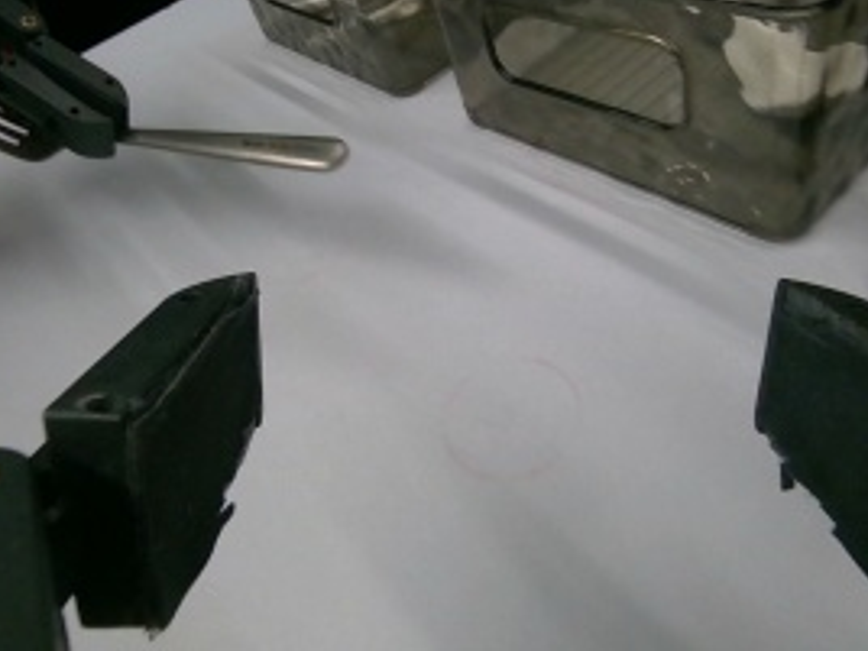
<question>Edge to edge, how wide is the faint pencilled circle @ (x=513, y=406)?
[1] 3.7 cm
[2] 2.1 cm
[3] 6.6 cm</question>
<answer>[1] 3.7 cm</answer>
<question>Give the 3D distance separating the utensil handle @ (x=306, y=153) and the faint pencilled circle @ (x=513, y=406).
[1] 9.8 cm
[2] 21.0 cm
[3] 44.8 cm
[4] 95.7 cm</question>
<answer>[1] 9.8 cm</answer>
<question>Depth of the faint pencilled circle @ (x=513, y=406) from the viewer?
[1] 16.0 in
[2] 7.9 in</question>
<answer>[2] 7.9 in</answer>
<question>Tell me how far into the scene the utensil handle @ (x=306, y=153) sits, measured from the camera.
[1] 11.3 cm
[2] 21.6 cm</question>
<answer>[2] 21.6 cm</answer>
